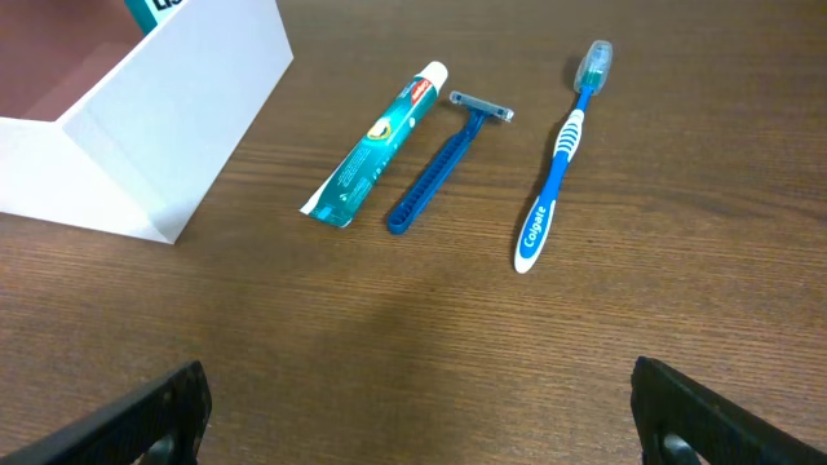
The approach-axis offset between the TCP and the teal toothpaste tube at x=334, y=204 is 15.9 cm.
The side offset from the fingertips to the teal toothpaste tube at x=334, y=204 works out to 4.6 cm to the left.
